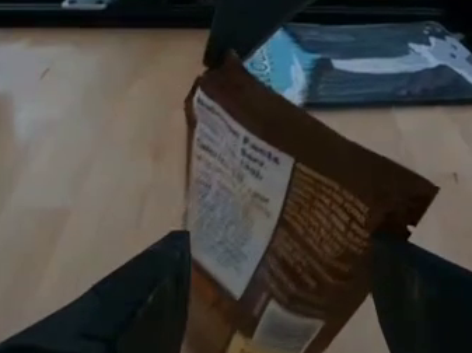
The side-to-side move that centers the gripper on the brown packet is 0.004 m to the right.
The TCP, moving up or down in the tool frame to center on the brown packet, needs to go 0.012 m up.
